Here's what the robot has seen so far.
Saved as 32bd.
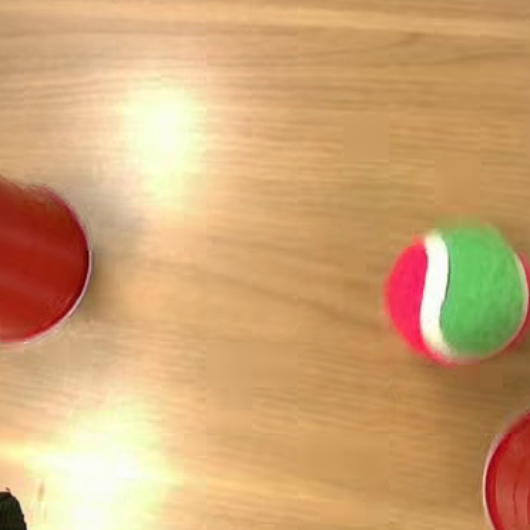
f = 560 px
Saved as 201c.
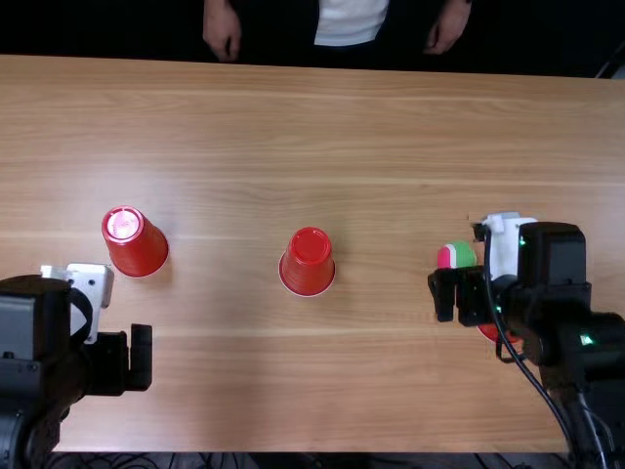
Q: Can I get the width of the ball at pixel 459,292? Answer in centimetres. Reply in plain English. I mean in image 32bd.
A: The ball at pixel 459,292: about 6.1 cm.
